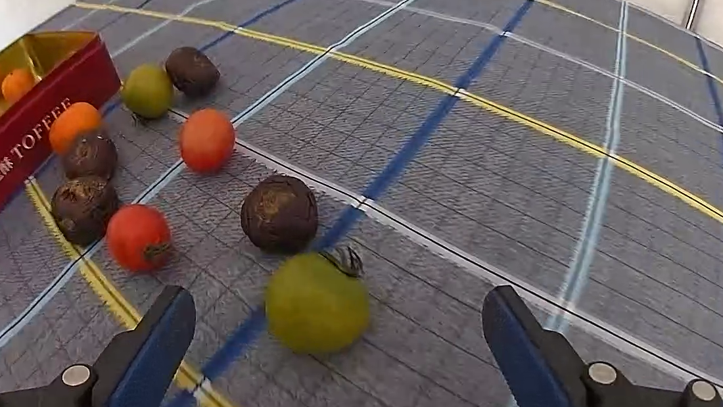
If the picture were rotated 90 degrees to the right, would the dark fruit @ x=277, y=215 sit above or below the orange fruit @ x=80, y=117?

below

Which way would a fan aimed from the green fruit @ x=317, y=307 at the orange fruit @ x=80, y=117 push the air, right or left as seen by the camera?

left

If the picture were mirrored top-to-bottom, would the orange fruit @ x=80, y=117 then sit nearer the top edge than the dark fruit @ x=277, y=215?

no

If a lamp at the camera lit two equally pale objects, which would get less light, the green fruit @ x=317, y=307 or the orange fruit @ x=80, y=117?

the orange fruit

